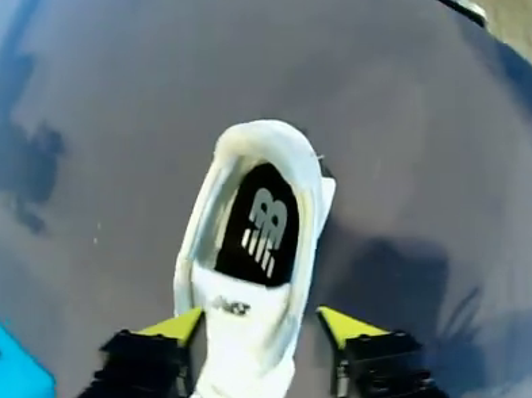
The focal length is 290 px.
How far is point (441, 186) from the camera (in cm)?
22.7
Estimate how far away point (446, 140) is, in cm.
22.7
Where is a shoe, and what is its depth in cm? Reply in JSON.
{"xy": [263, 202], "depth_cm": 20.4}
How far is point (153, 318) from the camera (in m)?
0.250
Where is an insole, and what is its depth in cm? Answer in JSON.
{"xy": [260, 238], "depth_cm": 20.4}
